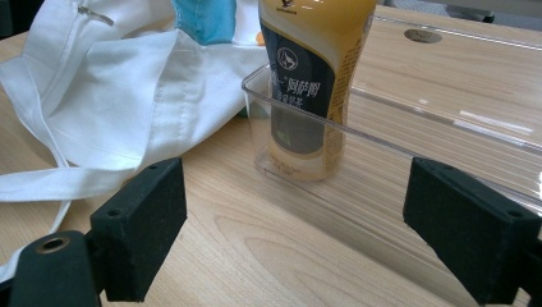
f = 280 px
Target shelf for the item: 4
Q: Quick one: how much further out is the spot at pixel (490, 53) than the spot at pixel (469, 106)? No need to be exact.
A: Just about 7 cm.
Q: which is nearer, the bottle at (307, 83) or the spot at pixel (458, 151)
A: I'd say the bottle at (307, 83).
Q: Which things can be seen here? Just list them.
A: bottle, clear plastic tray, white fabric, wooden table, black gripper fingers
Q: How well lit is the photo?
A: The scene is brightly lit, with some shiny reflections on the right.
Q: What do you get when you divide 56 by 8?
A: Dividing 56 by 8 gives 7.
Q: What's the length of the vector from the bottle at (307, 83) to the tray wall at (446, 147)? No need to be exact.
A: Estimated: 16 cm.
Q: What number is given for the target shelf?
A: shelf 4
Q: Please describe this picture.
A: A black gripper is over a wood-grain table where a bottled drink stands in a clear plastic container next to some white fabric.
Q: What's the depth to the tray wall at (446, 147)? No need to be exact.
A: The camera is 24 cm from the tray wall at (446, 147).
